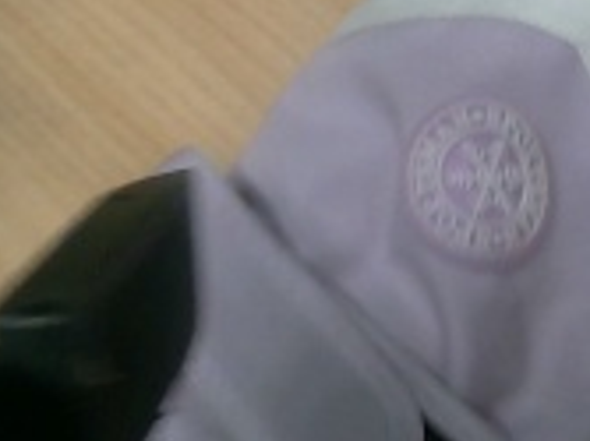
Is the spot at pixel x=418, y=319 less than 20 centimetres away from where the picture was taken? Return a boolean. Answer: True
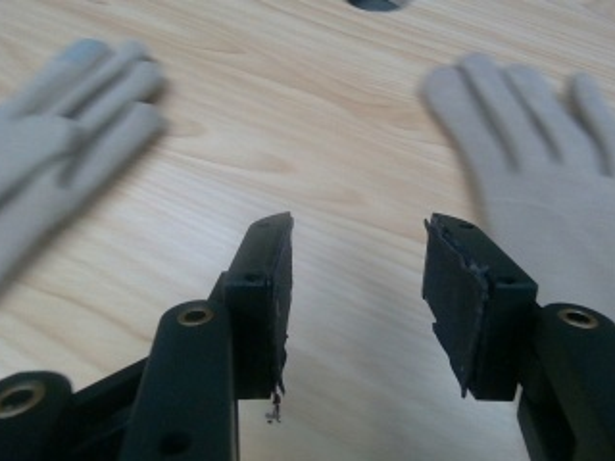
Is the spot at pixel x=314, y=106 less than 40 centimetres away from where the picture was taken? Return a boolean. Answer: True
